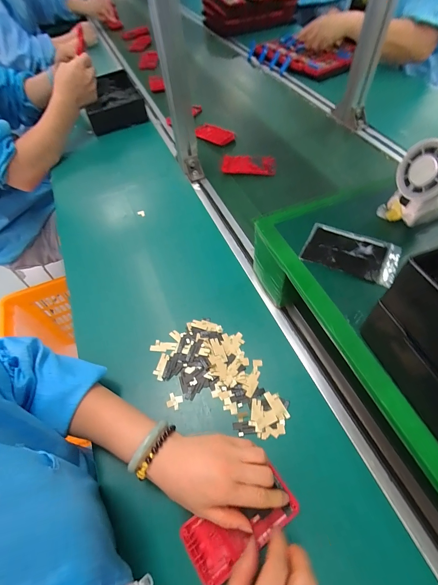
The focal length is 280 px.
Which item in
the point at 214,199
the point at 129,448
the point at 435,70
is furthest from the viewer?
the point at 435,70

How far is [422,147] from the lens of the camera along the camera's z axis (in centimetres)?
33.3

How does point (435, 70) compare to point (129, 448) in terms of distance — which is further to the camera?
point (435, 70)

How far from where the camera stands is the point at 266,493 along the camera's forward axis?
0.27 meters

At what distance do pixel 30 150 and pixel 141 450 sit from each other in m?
0.89

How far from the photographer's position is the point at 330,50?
95.8cm

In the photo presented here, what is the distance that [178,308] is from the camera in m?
1.04

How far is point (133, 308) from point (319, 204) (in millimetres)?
806

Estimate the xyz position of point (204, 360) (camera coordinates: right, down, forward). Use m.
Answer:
(-0.021, 0.101, 0.394)

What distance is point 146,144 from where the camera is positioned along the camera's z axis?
790 millimetres

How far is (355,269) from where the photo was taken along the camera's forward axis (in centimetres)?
34.9

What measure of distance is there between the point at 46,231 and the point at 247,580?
98.5 cm

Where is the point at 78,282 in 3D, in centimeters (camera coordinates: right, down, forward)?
(-50.4, -2.4, 100.8)

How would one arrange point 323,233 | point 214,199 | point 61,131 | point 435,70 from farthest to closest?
point 435,70
point 61,131
point 214,199
point 323,233

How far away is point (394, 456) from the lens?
1.009 feet

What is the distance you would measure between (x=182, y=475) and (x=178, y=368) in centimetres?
15.3

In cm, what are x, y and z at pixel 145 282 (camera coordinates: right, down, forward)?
(-26.7, -2.4, 101.6)

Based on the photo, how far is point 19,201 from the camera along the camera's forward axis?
0.85 m

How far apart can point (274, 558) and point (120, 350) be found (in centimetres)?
94.0

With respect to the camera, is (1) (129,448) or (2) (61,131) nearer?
(1) (129,448)

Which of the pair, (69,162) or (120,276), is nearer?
(69,162)

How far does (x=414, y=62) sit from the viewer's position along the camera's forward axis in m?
0.92

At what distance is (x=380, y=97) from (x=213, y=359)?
1.12m
